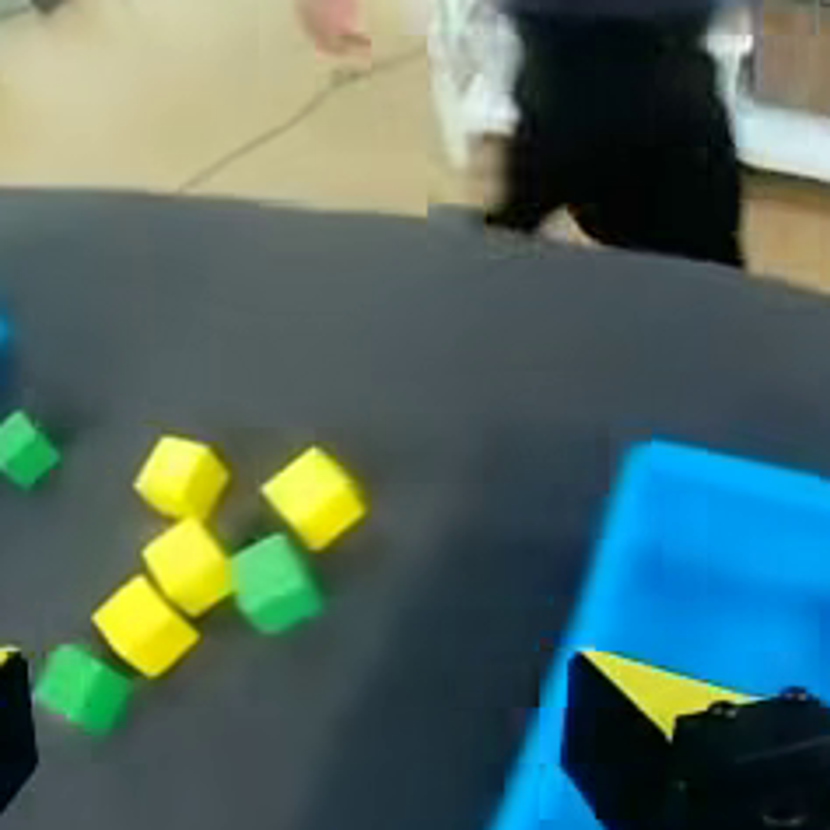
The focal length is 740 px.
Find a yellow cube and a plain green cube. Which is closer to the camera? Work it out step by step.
Yellow cube: at (313, 495), depth ~ 33.8 cm
Plain green cube: at (26, 453), depth ~ 41.4 cm
Compare the depths: 33.8 < 41.4
Closer to the camera: yellow cube
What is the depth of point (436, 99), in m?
1.876
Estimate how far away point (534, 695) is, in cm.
28.2
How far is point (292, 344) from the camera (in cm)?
43.8
